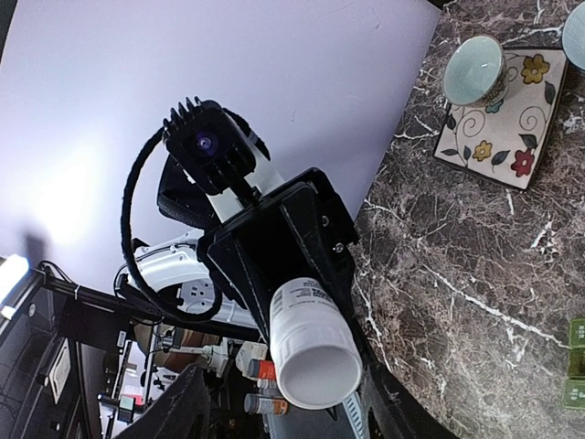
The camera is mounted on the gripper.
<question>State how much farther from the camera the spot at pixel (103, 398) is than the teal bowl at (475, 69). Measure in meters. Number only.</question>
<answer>2.383</answer>
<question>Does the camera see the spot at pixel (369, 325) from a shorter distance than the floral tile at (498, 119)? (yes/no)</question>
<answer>No</answer>
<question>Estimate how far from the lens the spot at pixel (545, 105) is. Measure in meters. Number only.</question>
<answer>0.282</answer>
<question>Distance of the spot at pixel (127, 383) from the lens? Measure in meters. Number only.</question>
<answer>3.165</answer>
